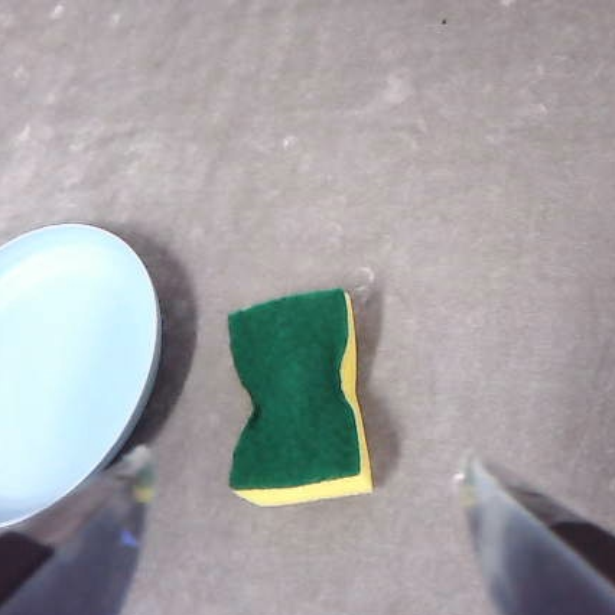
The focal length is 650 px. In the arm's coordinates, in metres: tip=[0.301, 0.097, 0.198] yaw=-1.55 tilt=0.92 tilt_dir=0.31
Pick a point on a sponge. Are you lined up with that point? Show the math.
Sponge: pixel (302, 448)
Spot straight below the gripper: (449, 596)
Error right in the image ≈ -0.057 m
Error up in the image ≈ 0.062 m
Image right, in the arm's axes = (cos(yaw), sin(yaw)) = (cos(-1.55), sin(-1.55)) = (0.021, -1.000)
Image up, in the arm's axes = (-sin(yaw), cos(yaw)) = (1.000, 0.021)
Move = error right × image right + error up × image up = -0.057 × (0.021, -1.000) + 0.062 × (1.000, 0.021) = (0.061, 0.058) m
Goal = tip + move = (0.301, 0.097) + (0.061, 0.058) = (0.362, 0.155) m
Distance to move = √(0.061² + 0.058²) = 0.084 m
Lined up (within 0.02 m)? 0.084 ≥ 0.02, so no
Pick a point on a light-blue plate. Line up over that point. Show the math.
Light-blue plate: pixel (26, 386)
Spot straight below the gripper: (449, 596)
Error right in the image ≈ -0.262 m
Error up in the image ≈ 0.138 m
Image right, in the arm's axes = (cos(yaw), sin(yaw)) = (cos(-1.55), sin(-1.55)) = (0.021, -1.000)
Image up, in the arm's axes = (-sin(yaw), cos(yaw)) = (1.000, 0.021)
Move = error right × image right + error up × image up = -0.262 × (0.021, -1.000) + 0.138 × (1.000, 0.021) = (0.132, 0.265) m
Goal = tip + move = (0.301, 0.097) + (0.132, 0.265) = (0.433, 0.362) m
Distance to move = √(0.132² + 0.265²) = 0.296 m
Lined up to begin with (within 0.02 m)? 0.296 ≥ 0.02, so no
